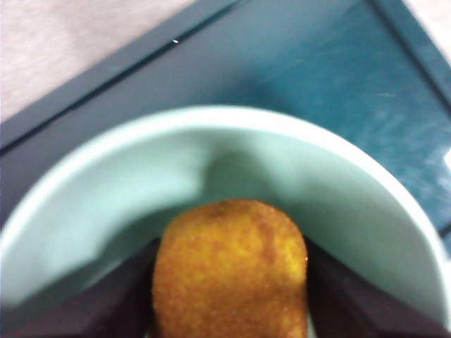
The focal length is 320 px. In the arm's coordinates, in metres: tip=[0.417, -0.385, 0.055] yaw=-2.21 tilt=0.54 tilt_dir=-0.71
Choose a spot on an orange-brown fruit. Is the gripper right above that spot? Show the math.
Orange-brown fruit: pixel (229, 260)
Going straight down, the gripper lands at: (233, 246)
Offset right in the picture ≈ -0.003 m
Offset up in the picture ≈ -0.001 m
Picture right, in the arm's axes = (cos(yaw), sin(yaw)) = (cos(-2.21), sin(-2.21)) = (-0.597, -0.803)
Picture up, in the arm's axes = (-sin(yaw), cos(yaw)) = (0.803, -0.597)
Move = offset right × picture right + offset up × picture up = -0.003 × (-0.597, -0.803) + (-0.001) × (0.803, -0.597) = (0.001, 0.003) m
Goal = tip + move = (0.417, -0.385) + (0.001, 0.003) = (0.418, -0.382) m
Length of the move = √(0.001² + 0.003²) = 0.003 m
Lined up (within 0.02 m)? 0.003 < 0.02, so yes
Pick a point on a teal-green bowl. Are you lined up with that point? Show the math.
Teal-green bowl: pixel (84, 176)
Going straight down, the gripper lands at: (233, 246)
Offset right in the picture ≈ -0.047 m
Offset up in the picture ≈ 0.023 m
Picture right, in the arm's axes = (cos(yaw), sin(yaw)) = (cos(-2.21), sin(-2.21)) = (-0.597, -0.803)
Picture up, in the arm's axes = (-sin(yaw), cos(yaw)) = (0.803, -0.597)
Move = offset right × picture right + offset up × picture up = -0.047 × (-0.597, -0.803) + 0.023 × (0.803, -0.597) = (0.047, 0.024) m
Goal = tip + move = (0.417, -0.385) + (0.047, 0.024) = (0.464, -0.361) m
Length of the move = √(0.047² + 0.024²) = 0.053 m
Lined up (within 0.02 m)? 0.053 ≥ 0.02, so no
